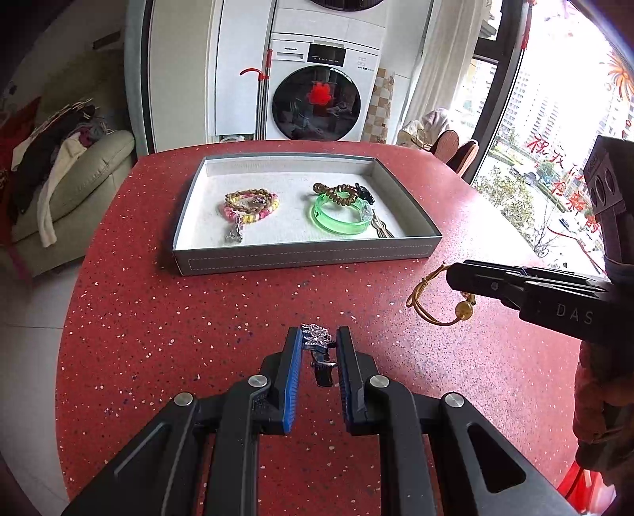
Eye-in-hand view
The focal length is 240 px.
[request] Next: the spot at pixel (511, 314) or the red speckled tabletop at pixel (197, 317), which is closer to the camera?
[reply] the red speckled tabletop at pixel (197, 317)
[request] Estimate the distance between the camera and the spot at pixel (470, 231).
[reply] roughly 14.0 inches
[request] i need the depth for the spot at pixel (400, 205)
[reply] roughly 13.4 inches
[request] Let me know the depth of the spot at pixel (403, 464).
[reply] roughly 1.6 inches
